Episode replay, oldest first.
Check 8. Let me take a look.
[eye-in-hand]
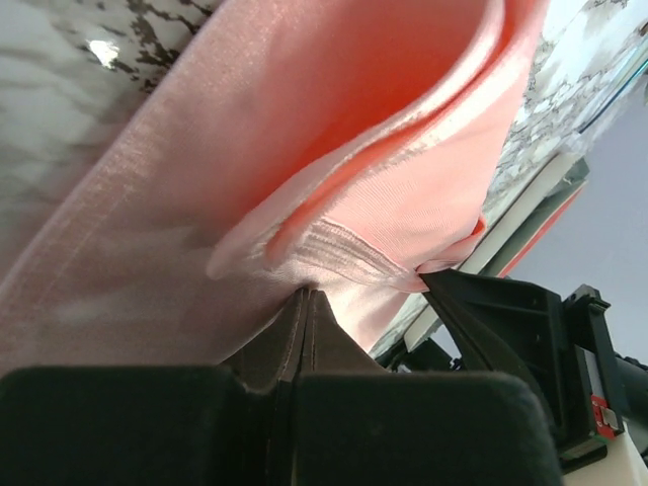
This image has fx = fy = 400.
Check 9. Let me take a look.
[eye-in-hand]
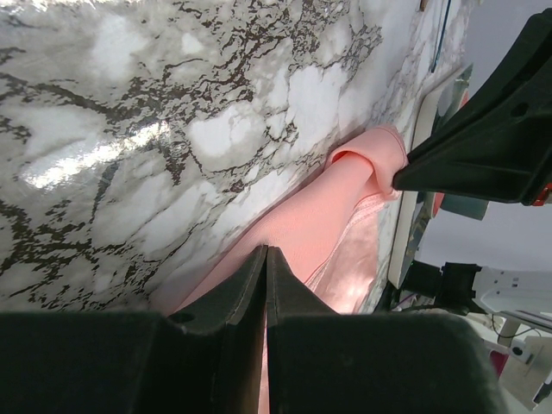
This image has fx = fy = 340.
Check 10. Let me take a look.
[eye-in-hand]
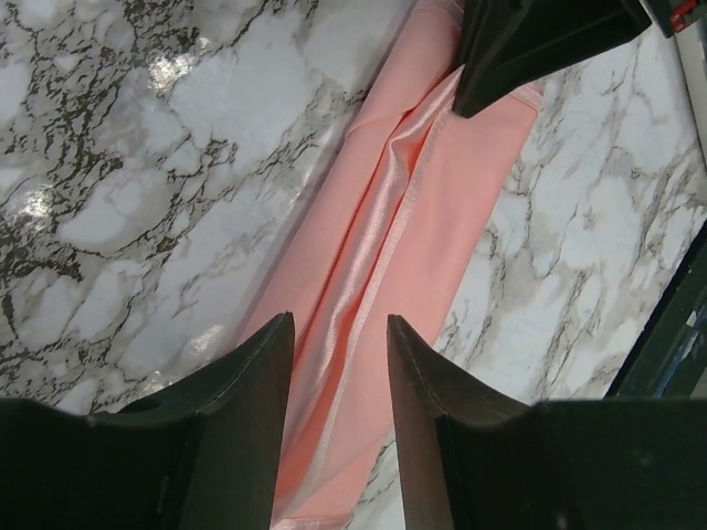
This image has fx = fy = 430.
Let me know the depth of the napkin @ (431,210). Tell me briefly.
8.2 in.

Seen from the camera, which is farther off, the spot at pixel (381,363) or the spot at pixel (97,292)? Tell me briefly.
The spot at pixel (381,363), it's more distant.

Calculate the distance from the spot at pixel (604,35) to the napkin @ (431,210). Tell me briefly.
I'd say 3.8 in.

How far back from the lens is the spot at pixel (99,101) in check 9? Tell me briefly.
Close to 2.9 in.

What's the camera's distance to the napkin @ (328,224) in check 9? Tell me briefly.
Its depth is about 7.6 in.

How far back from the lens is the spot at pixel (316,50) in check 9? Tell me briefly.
It's about 6.0 in away.

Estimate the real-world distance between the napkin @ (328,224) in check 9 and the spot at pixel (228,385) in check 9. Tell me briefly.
Around 5.5 in, point to point.

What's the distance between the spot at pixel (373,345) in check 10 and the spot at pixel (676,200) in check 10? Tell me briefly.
~12.6 in

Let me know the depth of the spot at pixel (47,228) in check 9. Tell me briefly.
2.8 in.

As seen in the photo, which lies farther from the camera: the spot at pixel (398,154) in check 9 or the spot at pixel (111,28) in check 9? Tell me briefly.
I think the spot at pixel (398,154) in check 9.

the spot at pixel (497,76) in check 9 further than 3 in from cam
Yes.

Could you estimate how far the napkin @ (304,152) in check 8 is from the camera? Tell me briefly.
Roughly 3.5 in.

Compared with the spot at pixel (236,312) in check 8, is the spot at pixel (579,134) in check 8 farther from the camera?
Yes.

